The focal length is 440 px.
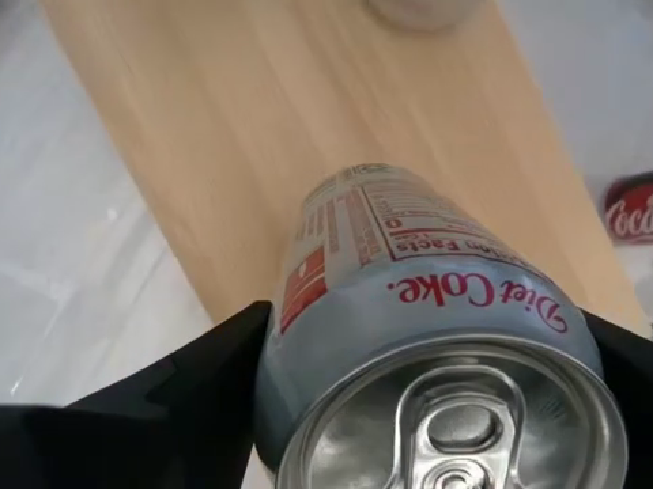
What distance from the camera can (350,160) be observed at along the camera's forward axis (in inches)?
8.01

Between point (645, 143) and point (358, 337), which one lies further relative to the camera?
point (645, 143)

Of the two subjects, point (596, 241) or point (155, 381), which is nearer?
point (155, 381)

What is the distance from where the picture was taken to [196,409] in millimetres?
70

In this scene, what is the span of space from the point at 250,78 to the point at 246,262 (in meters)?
0.082

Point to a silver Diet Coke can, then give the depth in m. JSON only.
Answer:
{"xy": [429, 273], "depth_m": 0.073}

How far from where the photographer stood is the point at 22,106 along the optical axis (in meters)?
0.312

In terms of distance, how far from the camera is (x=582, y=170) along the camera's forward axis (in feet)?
1.300

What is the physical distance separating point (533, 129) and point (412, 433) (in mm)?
198

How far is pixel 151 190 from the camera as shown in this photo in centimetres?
18.6

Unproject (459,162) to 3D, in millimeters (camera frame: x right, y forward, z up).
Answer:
(65, 213, 40)

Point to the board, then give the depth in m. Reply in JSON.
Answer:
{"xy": [321, 124], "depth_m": 0.202}

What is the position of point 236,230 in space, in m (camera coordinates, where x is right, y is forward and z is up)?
(-0.038, 0.192, 0.006)

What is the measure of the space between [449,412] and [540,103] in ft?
0.673

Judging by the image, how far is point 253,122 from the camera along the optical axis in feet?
0.645

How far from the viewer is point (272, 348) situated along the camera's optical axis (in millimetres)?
81

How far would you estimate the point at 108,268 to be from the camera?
0.317 meters

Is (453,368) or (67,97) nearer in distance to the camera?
(453,368)

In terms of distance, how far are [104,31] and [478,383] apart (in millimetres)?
199
